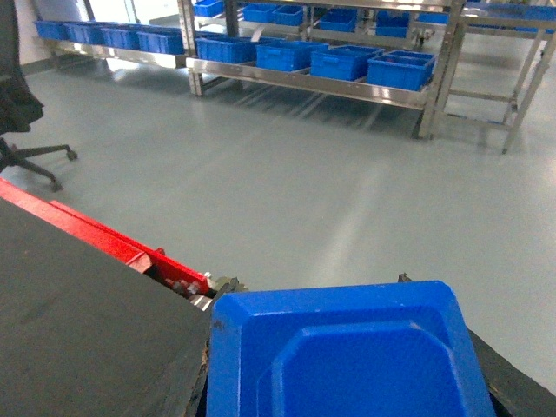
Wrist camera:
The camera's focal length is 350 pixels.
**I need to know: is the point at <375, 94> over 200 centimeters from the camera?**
yes

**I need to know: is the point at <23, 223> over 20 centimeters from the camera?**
yes

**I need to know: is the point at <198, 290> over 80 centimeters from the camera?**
no

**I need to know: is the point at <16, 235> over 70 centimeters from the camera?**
no

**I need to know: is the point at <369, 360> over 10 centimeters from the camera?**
no

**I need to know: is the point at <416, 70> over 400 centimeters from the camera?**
no

